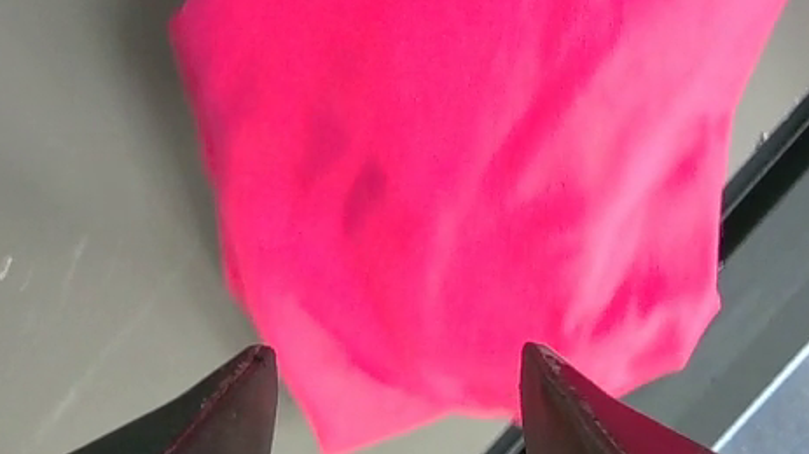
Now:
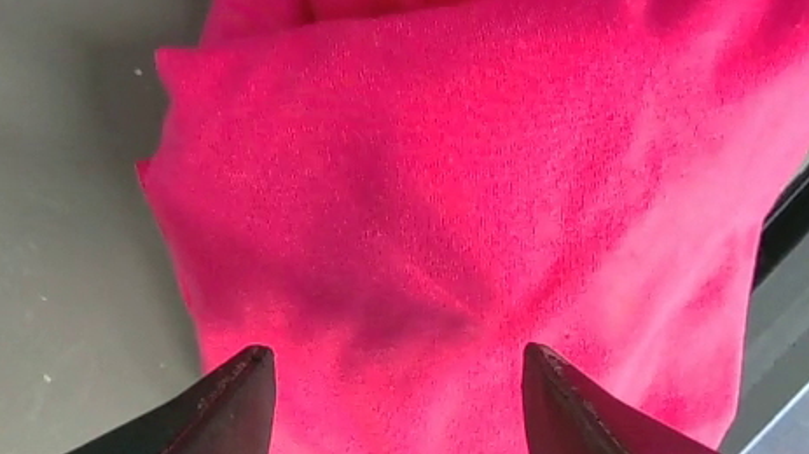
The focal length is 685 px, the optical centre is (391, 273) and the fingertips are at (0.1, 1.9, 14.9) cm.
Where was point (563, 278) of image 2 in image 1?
[542, 116]
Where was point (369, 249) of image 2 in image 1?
[363, 91]
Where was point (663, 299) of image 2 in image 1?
[638, 158]
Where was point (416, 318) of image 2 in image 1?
[413, 160]
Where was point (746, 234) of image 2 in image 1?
[718, 121]
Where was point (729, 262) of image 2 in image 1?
[702, 143]
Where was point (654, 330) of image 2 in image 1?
[632, 197]
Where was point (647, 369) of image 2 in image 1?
[628, 237]
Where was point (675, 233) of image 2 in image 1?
[643, 79]
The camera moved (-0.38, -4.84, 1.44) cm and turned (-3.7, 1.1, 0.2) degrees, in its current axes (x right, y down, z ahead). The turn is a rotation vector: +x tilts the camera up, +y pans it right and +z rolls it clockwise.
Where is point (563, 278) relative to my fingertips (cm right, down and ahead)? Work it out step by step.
Match in image 1: (542, 116)
Lens distortion: small
Without the rotation = (542, 116) rotated by (3.7, -1.1, -0.2) degrees = (530, 69)
Disparity in y = 69 - 278 = -209 px
Pixels from centre = 69 - 273 = -204 px
Depth = (focal length × move down - pixels from centre × move ahead) / disparity = (685 × (-4.84) - (-204) × 1.44) / (-209) = (-3315.4 - (-293.76)) / (-209) = -3021.64 / (-209) = 14.5 cm
Right of the camera = (x - centre x) × depth / focal length = (563 - 391) × 14.5 / 685 = 3.6 cm
Down from the camera = (y - centre y) × depth / focal length = (278 - 273) × 14.5 / 685 = 0.1 cm
From the fingertips = (right, down, depth) - fingertips = (3.6, 0.1, 14.5) - (0.1, 1.9, 14.9) = (3.5, -1.8, -0.4) cm
Is that point where the fingertips would close? maybe
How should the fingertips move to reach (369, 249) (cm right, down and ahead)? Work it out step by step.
Match in image 1: (363, 91)
Lens distortion: small
Without the rotation = (363, 91) rotated by (3.7, -1.1, -0.2) degrees = (348, 43)
Disparity in y = 43 - 249 = -206 px
Pixels from centre = 43 - 273 = -230 px
Depth = (focal length × move down - pixels from centre × move ahead) / disparity = (685 × (-4.84) - (-230) × 1.44) / (-206) = (-3315.4 - (-331.2)) / (-206) = -2984.2 / (-206) = 14.5 cm
Right of the camera = (x - centre x) × depth / focal length = (369 - 391) × 14.5 / 685 = -0.5 cm
Down from the camera = (y - centre y) × depth / focal length = (249 - 273) × 14.5 / 685 = -0.5 cm
From the fingertips = (right, down, depth) - fingertips = (-0.5, -0.5, 14.5) - (0.1, 1.9, 14.9) = (-0.6, -2.4, -0.4) cm
Is that point where the fingertips would close? no
